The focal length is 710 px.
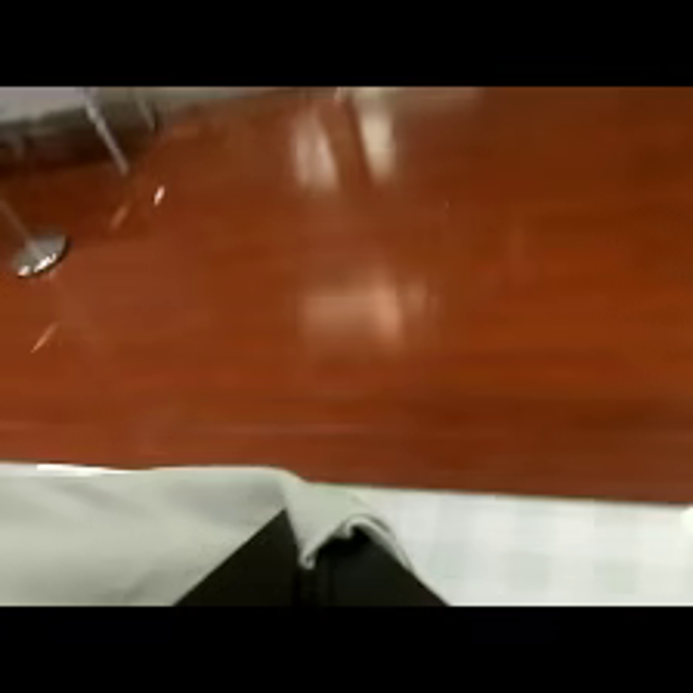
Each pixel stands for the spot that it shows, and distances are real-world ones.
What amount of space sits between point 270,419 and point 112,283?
442mm

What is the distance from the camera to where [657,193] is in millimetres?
922

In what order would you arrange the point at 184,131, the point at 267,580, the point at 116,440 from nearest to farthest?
the point at 267,580 < the point at 116,440 < the point at 184,131

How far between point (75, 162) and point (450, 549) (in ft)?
3.787

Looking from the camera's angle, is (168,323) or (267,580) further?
(168,323)

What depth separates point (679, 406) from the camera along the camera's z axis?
73.3 centimetres

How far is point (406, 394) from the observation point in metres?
0.846

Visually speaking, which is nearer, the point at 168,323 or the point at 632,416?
the point at 632,416

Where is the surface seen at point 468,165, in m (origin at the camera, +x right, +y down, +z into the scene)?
(0.253, -0.332, 1.072)

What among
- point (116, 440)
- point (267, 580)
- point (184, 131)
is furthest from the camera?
point (184, 131)

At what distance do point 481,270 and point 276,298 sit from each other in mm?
287

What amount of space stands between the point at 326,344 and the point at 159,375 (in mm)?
243

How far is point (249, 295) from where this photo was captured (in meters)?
1.043

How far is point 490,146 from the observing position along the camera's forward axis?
3.545 ft

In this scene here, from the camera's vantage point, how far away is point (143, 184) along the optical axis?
132.5 cm

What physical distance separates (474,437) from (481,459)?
29 mm

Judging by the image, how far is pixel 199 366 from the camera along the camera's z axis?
981mm

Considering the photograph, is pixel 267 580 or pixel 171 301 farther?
pixel 171 301

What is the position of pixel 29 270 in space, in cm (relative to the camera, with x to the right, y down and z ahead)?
(-48.1, -20.3, 125.9)

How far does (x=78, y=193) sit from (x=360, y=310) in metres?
0.720

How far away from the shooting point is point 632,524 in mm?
667

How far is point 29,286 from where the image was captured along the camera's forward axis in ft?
4.042

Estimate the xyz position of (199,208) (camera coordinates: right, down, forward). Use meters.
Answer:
(-0.175, -0.304, 1.221)
